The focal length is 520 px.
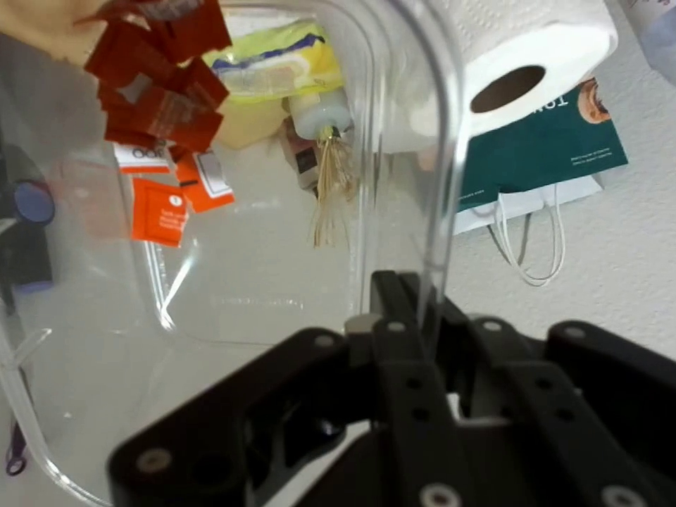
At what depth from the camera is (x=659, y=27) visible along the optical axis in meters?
0.509

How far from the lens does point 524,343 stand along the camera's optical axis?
0.119 meters

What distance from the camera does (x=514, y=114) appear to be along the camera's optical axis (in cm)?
34.3

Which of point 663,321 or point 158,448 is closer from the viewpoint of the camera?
point 158,448

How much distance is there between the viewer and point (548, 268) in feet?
2.302

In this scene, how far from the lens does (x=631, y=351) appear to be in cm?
11.7

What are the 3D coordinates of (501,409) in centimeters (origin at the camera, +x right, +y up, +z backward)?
(3.1, -3.0, -9.9)

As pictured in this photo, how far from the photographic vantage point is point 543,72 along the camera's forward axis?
0.305 m

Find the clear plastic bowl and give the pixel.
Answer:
(255, 289)

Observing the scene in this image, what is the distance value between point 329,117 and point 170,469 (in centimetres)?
64.5

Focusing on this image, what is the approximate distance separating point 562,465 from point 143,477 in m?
0.063

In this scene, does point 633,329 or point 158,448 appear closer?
point 158,448

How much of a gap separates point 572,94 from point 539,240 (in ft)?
0.653

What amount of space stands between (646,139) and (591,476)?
2.437 feet

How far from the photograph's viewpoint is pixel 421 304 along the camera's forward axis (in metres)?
0.142

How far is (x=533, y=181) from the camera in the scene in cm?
58.6

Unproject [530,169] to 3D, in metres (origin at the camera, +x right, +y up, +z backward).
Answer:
(0.214, 0.094, -0.588)
